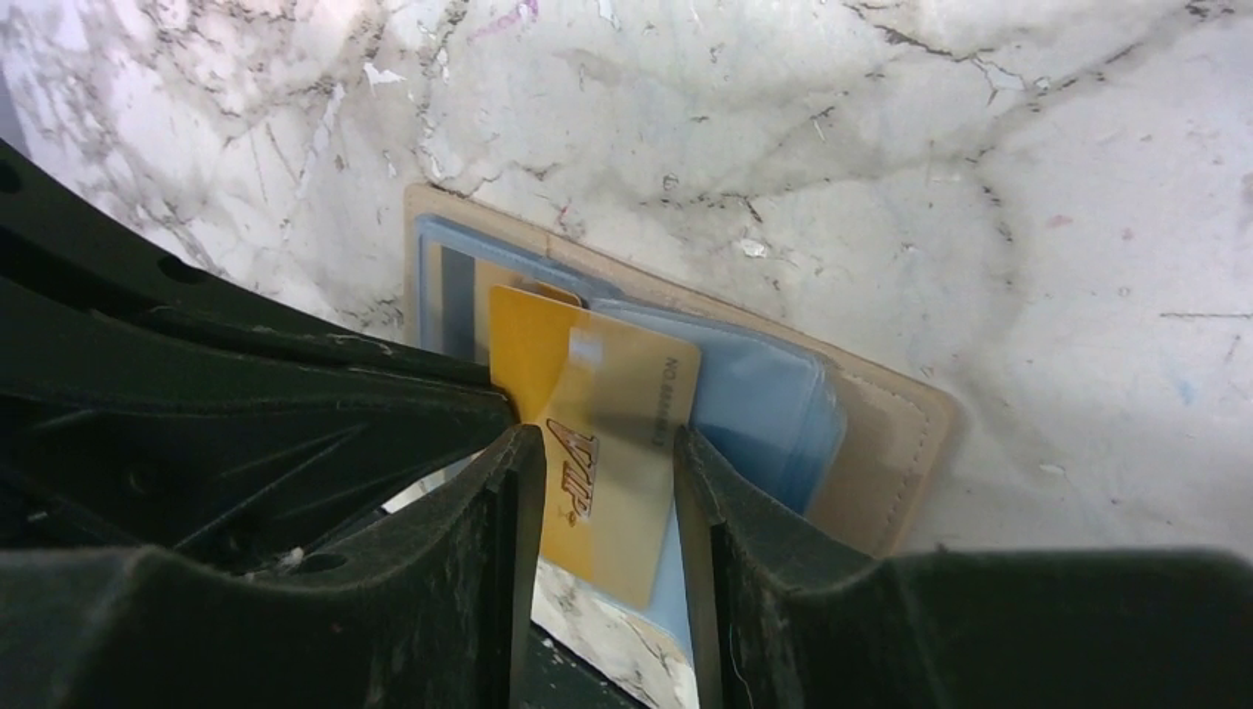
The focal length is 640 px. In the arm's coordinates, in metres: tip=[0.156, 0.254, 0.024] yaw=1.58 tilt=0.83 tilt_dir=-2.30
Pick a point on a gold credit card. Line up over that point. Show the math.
Gold credit card: at (597, 377)
Spot straight below the gripper: (629, 427)
Error right in the image ≈ -0.009 m
Error up in the image ≈ 0.011 m
Image right, in the arm's axes = (cos(yaw), sin(yaw)) = (cos(1.58), sin(1.58)) = (-0.009, 1.000)
Image up, in the arm's axes = (-sin(yaw), cos(yaw)) = (-1.000, -0.009)
Move = error right · image right + error up · image up = -0.009 · (-0.009, 1.000) + 0.011 · (-1.000, -0.009) = (-0.011, -0.009) m
New position = tip + move = (0.156, 0.254) + (-0.011, -0.009) = (0.145, 0.245) m
Length of the move = √((-0.011)² + (-0.009)²) = 0.014 m
Lined up to begin with (within 0.02 m)? 0.014 < 0.02, so yes
